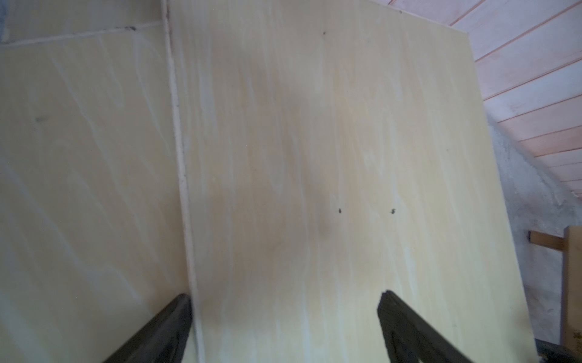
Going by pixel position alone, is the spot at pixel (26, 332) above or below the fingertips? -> Below
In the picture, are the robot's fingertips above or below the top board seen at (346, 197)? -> Below
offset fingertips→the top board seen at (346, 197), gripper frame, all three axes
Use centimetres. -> Right: 4.2 centimeters, then up: 1.7 centimeters, then forward: 6.1 centimeters
